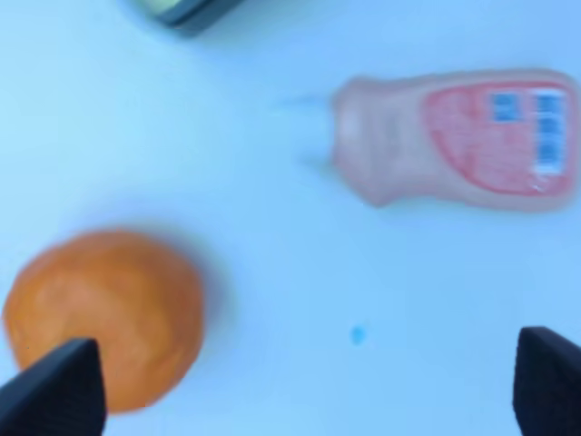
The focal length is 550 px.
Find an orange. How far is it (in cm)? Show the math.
Pixel: (104, 313)
Endpoints: (21, 271), (195, 358)
Size in the image = √((195 - 21)² + (358 - 271)²) = 195 px
True size ≈ 7.0 cm
Depth = focal length × true size / size in the image = 550 × 7.0 / 195 = 19.7 cm
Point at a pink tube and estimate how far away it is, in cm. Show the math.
Pixel: (462, 140)
Endpoints: (456, 74), (456, 200)
Size in the image = 200 - 74 = 126 px
True size ≈ 4.8 cm
Depth = focal length × true size / size in the image = 550 × 4.8 / 126 = 21.0 cm
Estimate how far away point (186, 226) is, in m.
0.24
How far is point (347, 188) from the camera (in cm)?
23.4
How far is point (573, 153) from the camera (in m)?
0.21
